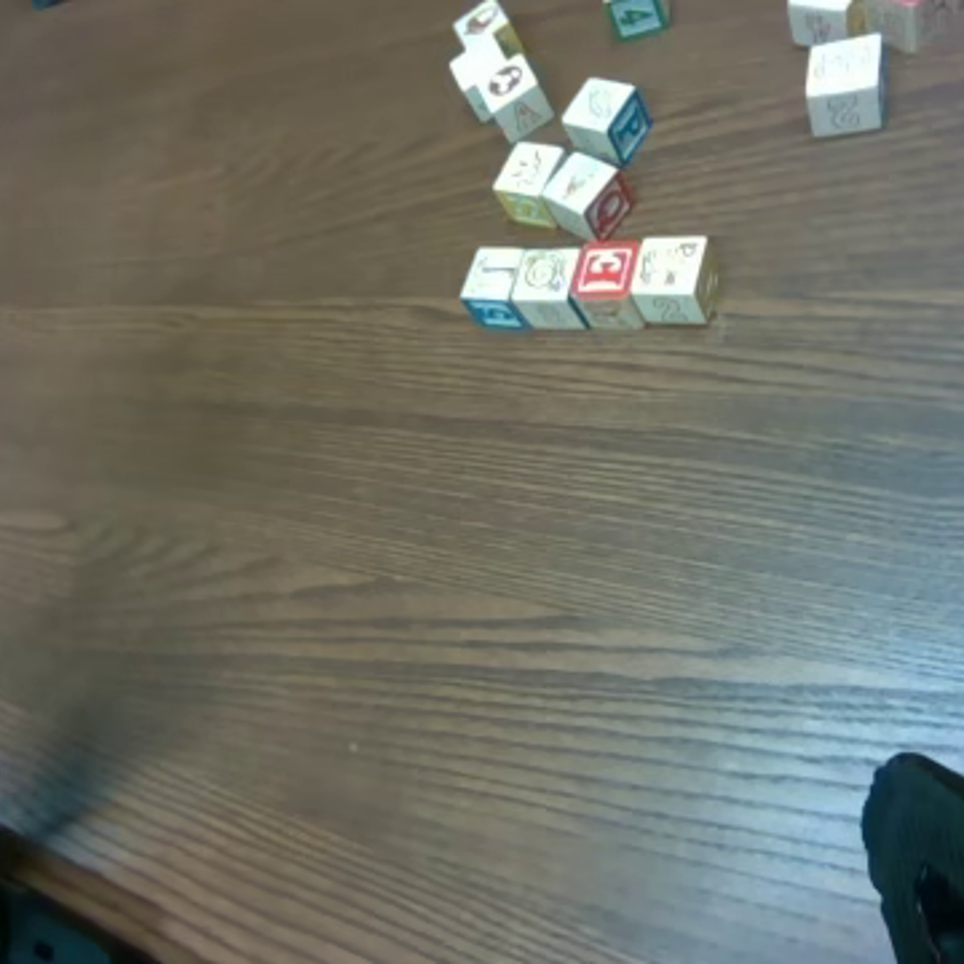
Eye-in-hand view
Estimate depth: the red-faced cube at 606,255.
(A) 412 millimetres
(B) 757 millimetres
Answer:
A
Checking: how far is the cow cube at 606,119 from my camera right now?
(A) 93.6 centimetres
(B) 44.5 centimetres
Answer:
B
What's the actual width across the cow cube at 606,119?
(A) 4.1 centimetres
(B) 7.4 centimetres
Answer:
A
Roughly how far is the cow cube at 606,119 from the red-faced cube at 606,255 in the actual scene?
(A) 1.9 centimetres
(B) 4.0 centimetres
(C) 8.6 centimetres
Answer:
C
